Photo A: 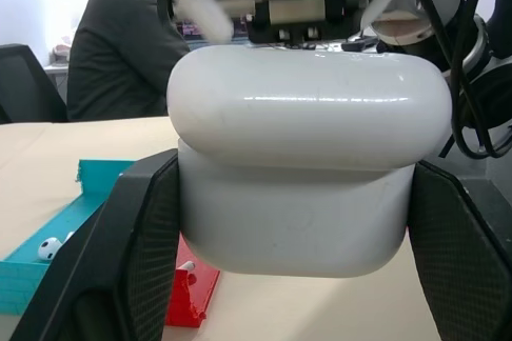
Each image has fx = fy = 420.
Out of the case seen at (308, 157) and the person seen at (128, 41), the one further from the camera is the person.
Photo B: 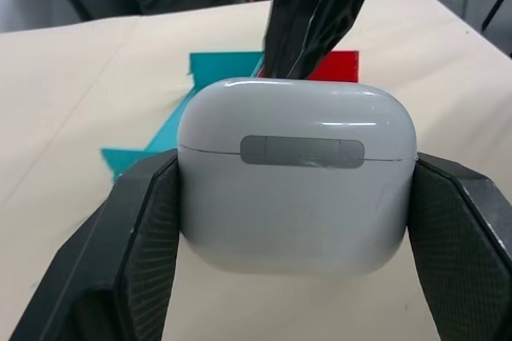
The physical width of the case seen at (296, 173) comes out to 4.9 cm.
